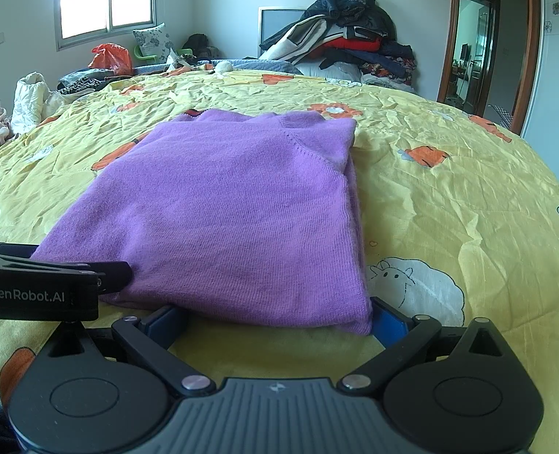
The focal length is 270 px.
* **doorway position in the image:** column 473, row 55
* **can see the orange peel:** N
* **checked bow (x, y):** not in frame
